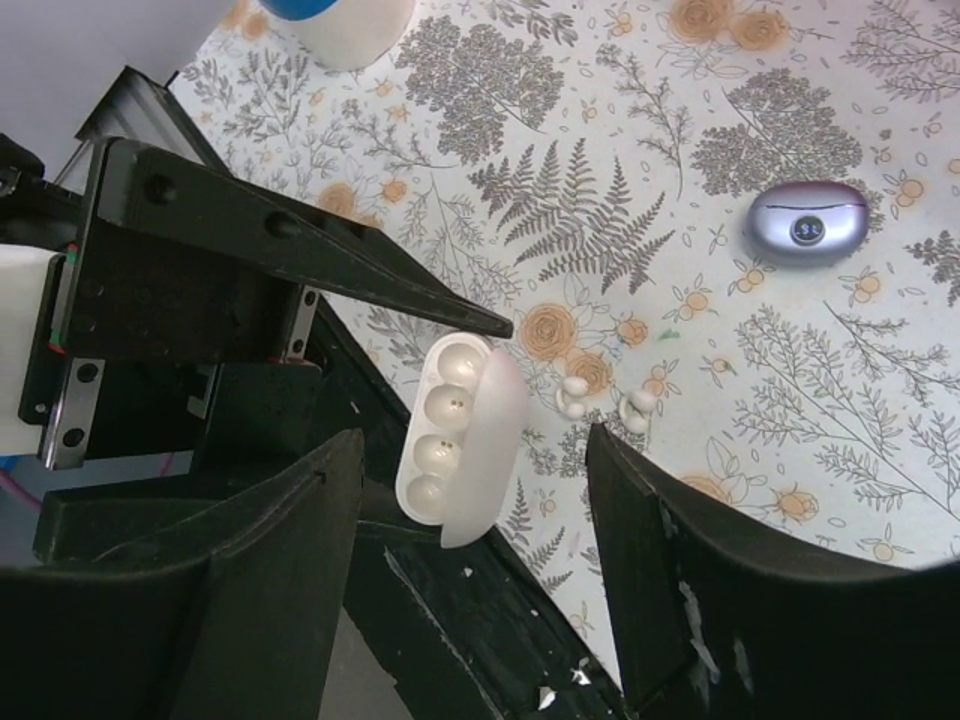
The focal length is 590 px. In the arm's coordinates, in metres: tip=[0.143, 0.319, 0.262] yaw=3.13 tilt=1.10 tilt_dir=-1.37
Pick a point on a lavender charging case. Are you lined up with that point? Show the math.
Lavender charging case: pixel (806, 224)
Where the gripper would land if it went straight down: (627, 462)
Gap right in the picture: about 0.109 m
Gap up in the picture: about 0.130 m
Picture right, in the arm's axes = (cos(yaw), sin(yaw)) = (cos(3.13), sin(3.13)) = (-1.000, 0.012)
Picture up, in the arm's axes = (-sin(yaw), cos(yaw)) = (-0.012, -1.000)
Move = gap right * picture right + gap up * picture up = 0.109 * (-1.000, 0.012) + 0.130 * (-0.012, -1.000) = (-0.111, -0.129) m
New position = tip + move = (0.143, 0.319) + (-0.111, -0.129) = (0.032, 0.190) m
Length of the move = sqrt((-0.111)^2 + (-0.129)^2) = 0.170 m
Lined up (within 0.02 m)? 0.170 >= 0.02, so no
